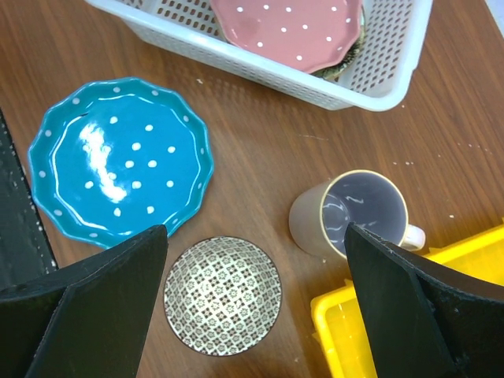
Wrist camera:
### Quick check: is the small patterned bowl @ 223,287 less than 2.1 inches wide?
No.

### To reach the blue dotted plate @ 121,161, which vertical direction in the picture must the small patterned bowl @ 223,287 travel?
Up.

### Which is it in the photo: is the yellow tray @ 480,261 up or down from the beige mug?
Down.

### For a robot that picked up the beige mug, which way would it carry it to reach the blue dotted plate @ 121,161, left or right in the frame?
Left.

### right or left: where does the blue dotted plate @ 121,161 have to go to get to the yellow tray @ 480,261?
Right.

### If the small patterned bowl @ 223,287 were picked up and set down at the yellow tray @ 480,261, which way would it have moved across the image: left or right?
Right.

